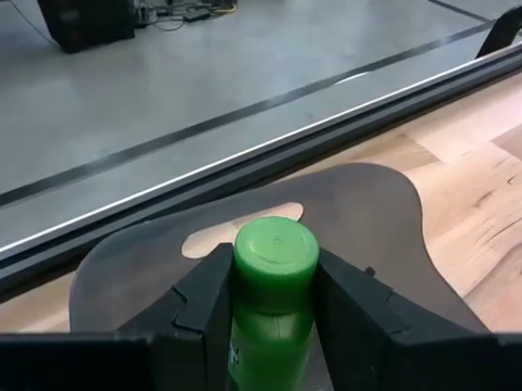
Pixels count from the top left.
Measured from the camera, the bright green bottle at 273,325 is 9.5 centimeters away.
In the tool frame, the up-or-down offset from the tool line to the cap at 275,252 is 1.0 centimeters up.
